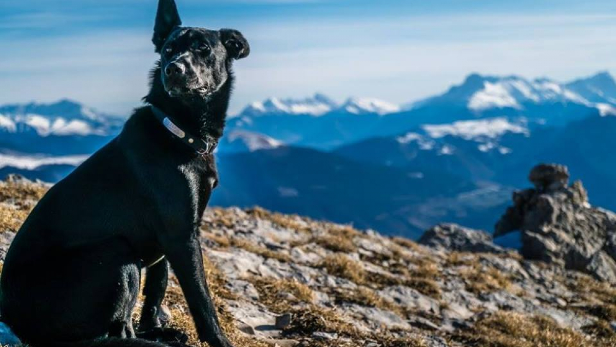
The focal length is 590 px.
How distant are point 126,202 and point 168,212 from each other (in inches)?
18.6

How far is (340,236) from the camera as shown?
16875 millimetres

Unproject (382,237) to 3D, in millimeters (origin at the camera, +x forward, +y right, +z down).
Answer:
(19703, 2504, 2134)

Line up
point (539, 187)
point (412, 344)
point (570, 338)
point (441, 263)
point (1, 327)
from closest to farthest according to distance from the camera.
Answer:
point (1, 327), point (412, 344), point (570, 338), point (441, 263), point (539, 187)

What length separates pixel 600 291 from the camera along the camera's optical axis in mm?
16234

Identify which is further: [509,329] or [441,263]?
[441,263]

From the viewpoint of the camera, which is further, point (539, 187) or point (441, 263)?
point (539, 187)

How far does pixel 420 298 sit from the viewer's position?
12680 mm

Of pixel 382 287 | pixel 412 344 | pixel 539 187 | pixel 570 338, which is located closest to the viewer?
pixel 412 344

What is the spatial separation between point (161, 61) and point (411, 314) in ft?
23.9

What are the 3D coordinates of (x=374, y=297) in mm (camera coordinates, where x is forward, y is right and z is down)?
(11422, 1292, 2415)

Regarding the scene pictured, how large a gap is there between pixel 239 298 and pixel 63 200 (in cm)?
444

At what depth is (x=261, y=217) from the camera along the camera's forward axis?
17469 millimetres

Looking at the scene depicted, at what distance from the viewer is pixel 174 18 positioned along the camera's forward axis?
7238 mm

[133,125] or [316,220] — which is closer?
[133,125]

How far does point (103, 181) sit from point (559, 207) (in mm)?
22219

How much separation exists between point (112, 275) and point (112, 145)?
1457 millimetres

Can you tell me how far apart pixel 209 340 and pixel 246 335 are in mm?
2168

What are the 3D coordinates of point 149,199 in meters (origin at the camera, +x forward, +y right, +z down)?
(6.01, -1.62, 0.27)

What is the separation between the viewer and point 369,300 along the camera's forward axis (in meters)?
11.3

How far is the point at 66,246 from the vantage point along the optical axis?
5801 millimetres

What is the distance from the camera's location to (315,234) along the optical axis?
16.5 metres

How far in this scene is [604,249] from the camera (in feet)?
75.9
